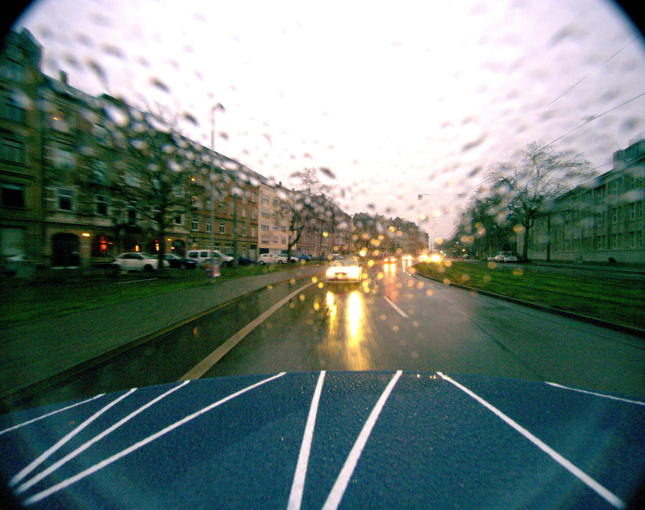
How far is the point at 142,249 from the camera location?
2667 centimetres

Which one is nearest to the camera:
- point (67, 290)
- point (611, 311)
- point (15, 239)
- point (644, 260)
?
point (611, 311)

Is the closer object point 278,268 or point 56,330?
point 56,330

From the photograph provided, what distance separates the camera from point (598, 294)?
8.25 metres

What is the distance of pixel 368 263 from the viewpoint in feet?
134

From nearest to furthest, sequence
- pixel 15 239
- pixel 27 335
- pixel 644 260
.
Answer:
1. pixel 27 335
2. pixel 15 239
3. pixel 644 260

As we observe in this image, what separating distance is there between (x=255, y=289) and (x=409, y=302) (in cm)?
658

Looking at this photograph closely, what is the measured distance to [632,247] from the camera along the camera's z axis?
2794 centimetres

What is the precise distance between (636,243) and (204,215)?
5577cm

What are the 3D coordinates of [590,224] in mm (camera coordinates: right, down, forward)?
(42229, -5234, 35805)

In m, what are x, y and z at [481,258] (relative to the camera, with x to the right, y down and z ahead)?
(46.08, 0.39, 66.34)

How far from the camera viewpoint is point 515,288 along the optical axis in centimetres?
964

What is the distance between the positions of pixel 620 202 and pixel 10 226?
65.1 m

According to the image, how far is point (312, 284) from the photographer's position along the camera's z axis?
13.1 meters

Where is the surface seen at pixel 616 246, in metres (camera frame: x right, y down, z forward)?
(39.08, -1.49, 30.24)

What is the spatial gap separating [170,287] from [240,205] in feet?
105

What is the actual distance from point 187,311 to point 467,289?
10415 millimetres

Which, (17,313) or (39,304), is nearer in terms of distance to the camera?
(17,313)

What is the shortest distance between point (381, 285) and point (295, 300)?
224 inches

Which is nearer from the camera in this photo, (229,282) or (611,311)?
(611,311)

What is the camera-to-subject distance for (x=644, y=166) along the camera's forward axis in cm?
2564

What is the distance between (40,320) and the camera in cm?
546

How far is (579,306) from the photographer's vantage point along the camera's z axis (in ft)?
21.5
